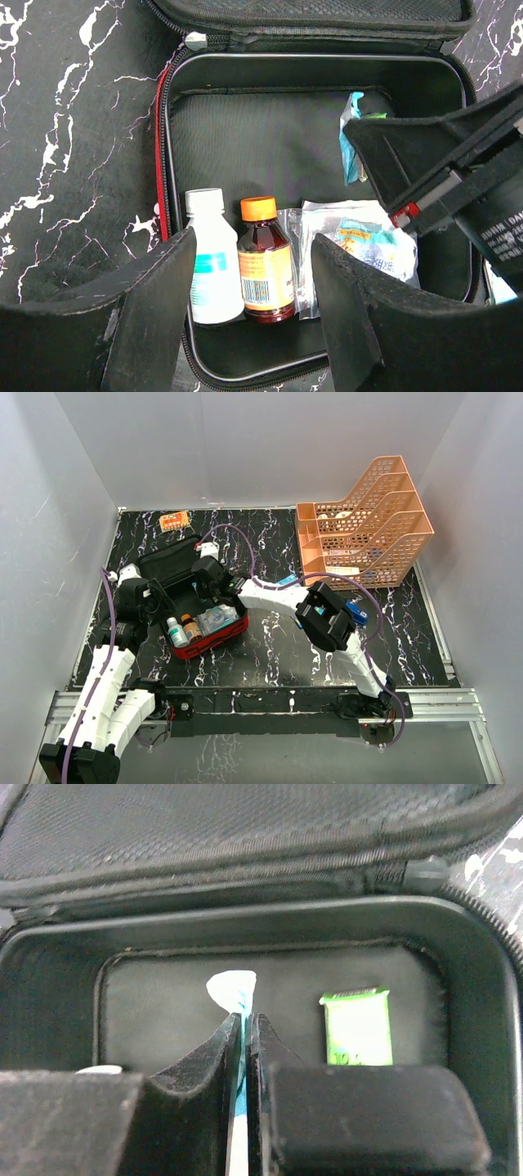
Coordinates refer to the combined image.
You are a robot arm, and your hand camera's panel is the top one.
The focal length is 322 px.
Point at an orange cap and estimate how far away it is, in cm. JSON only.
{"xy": [259, 209], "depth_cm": 25.4}
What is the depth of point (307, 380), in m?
0.33
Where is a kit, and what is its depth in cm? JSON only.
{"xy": [167, 163], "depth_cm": 19.3}
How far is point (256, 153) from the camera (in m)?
0.29
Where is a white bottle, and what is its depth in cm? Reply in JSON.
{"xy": [211, 266], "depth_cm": 23.5}
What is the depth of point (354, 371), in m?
0.08
